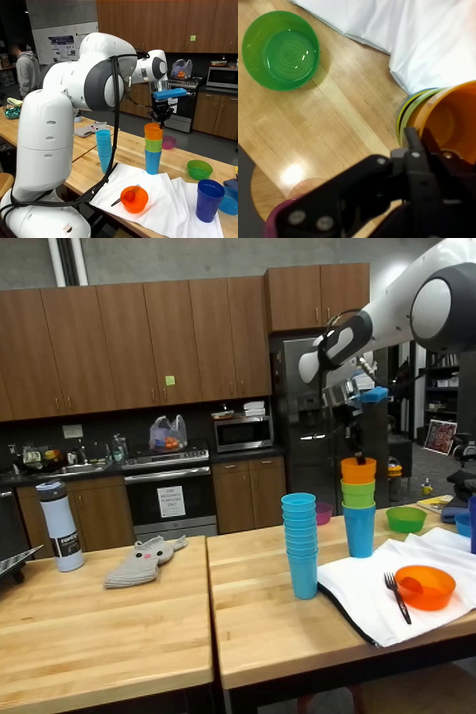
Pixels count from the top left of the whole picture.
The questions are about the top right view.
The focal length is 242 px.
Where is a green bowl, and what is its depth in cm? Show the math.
Location: (254, 54)
Edge pixels: (248, 72), (313, 29)
Apparent span = √((313 - 248)² + (72 - 29)²) = 78 px
True span ≈ 12.1 cm
Depth = focal length × true span / apparent span = 242 × 12.1 / 78 = 37.5 cm
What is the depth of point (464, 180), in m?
0.098
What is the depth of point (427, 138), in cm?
15.0
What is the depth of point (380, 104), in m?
0.421
